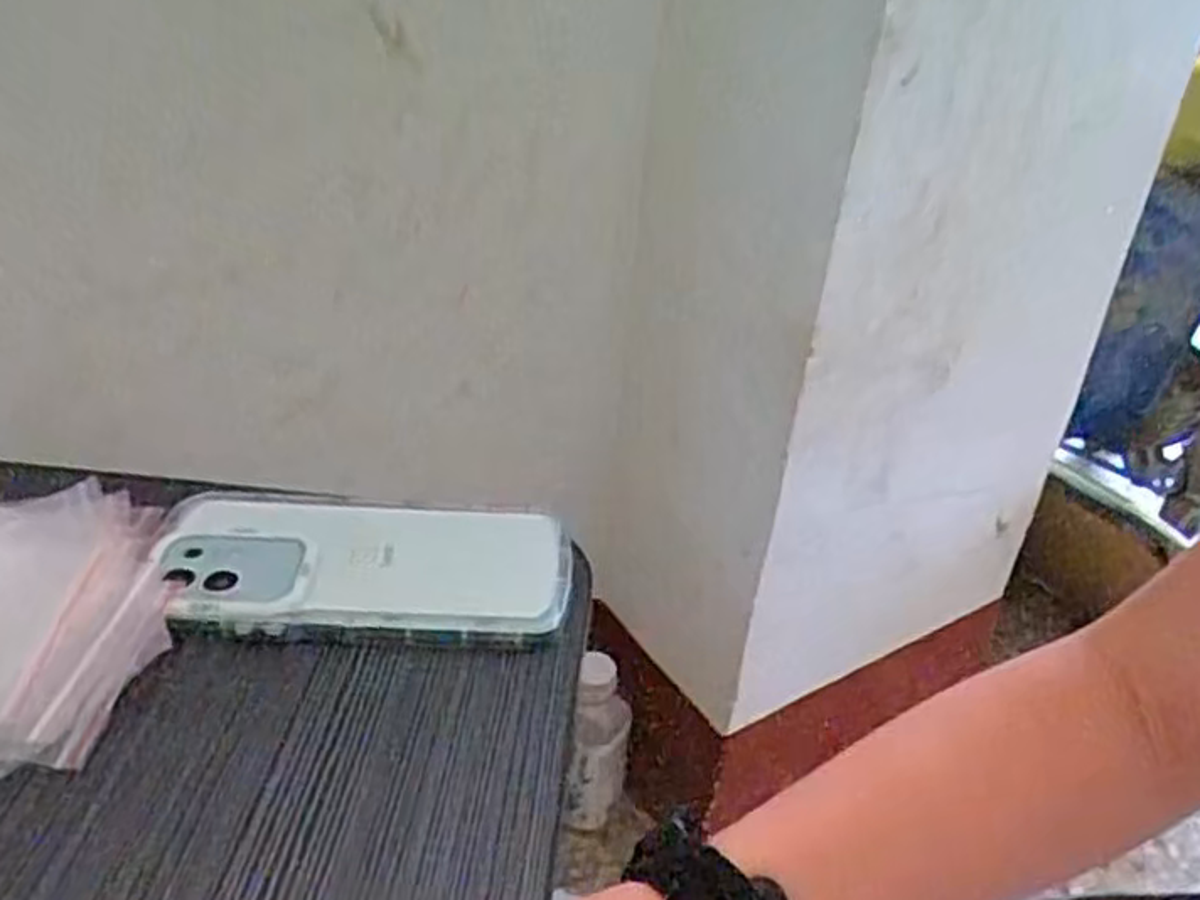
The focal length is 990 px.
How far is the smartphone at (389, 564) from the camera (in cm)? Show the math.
Edges: (155, 562), (571, 570)
Actual size across the view ≈ 17.1 cm
Apparent size = sqrt((571 - 155)^2 + (570 - 562)^2) = 416 px
Distance = focal length * actual size / apparent size = 990 * 17.1 / 416 = 40.7 cm
